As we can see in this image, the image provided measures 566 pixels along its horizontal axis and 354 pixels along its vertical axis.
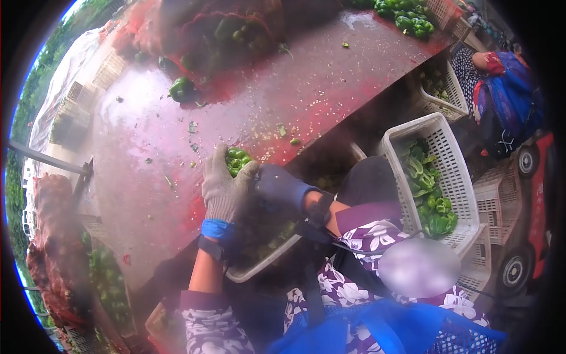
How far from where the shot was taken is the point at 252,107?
1.457ft

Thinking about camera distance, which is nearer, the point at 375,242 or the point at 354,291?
the point at 375,242

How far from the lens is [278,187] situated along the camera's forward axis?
1.008 ft

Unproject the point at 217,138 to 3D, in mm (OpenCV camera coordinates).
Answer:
(-168, -125, 439)

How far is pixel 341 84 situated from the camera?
42.6 cm

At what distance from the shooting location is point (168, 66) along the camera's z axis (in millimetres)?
567

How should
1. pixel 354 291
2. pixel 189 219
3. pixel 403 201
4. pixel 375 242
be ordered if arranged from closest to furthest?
pixel 375 242, pixel 354 291, pixel 189 219, pixel 403 201

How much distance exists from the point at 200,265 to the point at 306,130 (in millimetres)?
363

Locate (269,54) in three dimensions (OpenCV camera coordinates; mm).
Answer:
(-40, -424, 472)

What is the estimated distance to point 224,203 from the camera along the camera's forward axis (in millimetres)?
303

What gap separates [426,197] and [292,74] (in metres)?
0.69

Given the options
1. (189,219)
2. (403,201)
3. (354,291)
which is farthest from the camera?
(403,201)

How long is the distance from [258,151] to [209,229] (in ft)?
0.70

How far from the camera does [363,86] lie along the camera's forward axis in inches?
16.44

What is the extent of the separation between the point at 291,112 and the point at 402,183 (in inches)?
14.45

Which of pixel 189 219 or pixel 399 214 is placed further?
pixel 189 219

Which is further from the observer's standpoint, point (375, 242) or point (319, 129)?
point (319, 129)

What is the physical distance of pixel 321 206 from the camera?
28.2 centimetres

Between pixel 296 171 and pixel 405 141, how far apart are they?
45.0 cm

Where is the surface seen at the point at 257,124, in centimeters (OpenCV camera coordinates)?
(-6.0, -15.5, 43.2)

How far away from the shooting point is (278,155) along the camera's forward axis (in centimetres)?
40.8

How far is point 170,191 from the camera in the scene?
16.79 inches

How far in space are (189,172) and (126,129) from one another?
439 millimetres
